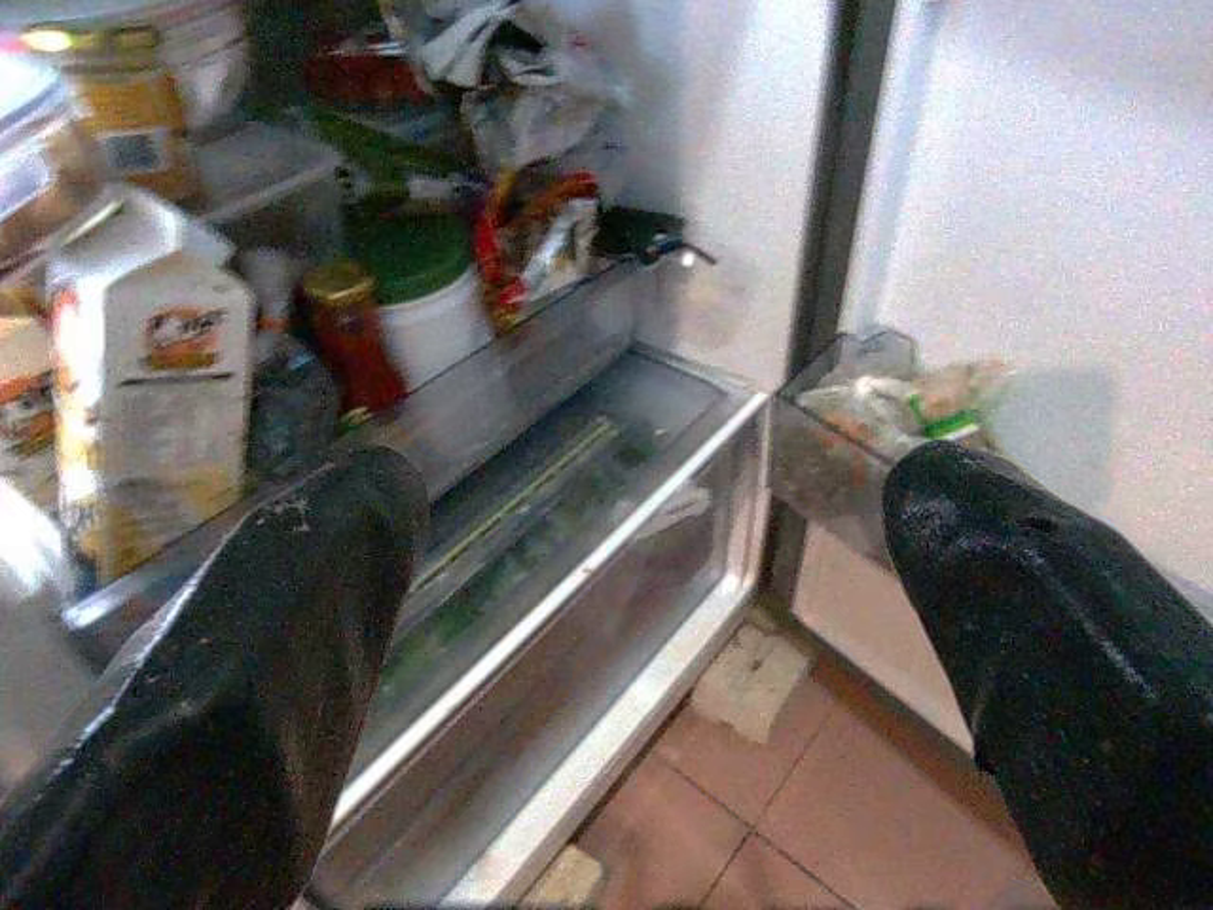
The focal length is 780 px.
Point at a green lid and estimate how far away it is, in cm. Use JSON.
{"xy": [419, 254], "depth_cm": 50.5}
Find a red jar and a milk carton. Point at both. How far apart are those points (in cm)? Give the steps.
Red jar: at (351, 342), depth ≈ 47.4 cm
Milk carton: at (141, 400), depth ≈ 38.3 cm
Difference in the image plane ≈ 8.4 cm
Depth difference = 47.4 - 38.3 = 9.1 cm
Distance = √(difference in the image plane² + depth difference²) = √(8.4² + 9.1²) = 12.4 cm
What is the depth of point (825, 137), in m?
0.500
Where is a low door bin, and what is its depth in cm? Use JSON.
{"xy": [874, 408], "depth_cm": 48.9}
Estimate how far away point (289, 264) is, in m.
0.456
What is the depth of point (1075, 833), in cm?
6.6
